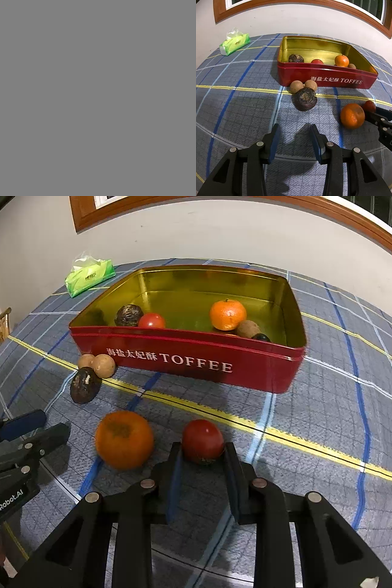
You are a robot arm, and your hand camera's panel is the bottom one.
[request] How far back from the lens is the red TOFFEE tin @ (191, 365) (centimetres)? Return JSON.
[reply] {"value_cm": 15.4}
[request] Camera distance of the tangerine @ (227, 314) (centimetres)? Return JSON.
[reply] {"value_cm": 18.1}
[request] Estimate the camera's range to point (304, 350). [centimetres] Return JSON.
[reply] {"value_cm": 11.5}
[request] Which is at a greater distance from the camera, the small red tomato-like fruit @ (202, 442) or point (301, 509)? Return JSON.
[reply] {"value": "small red tomato-like fruit @ (202, 442)"}
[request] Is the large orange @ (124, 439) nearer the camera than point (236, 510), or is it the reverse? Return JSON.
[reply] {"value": "point (236, 510)"}
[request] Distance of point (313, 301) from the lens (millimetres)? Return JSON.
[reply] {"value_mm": 264}
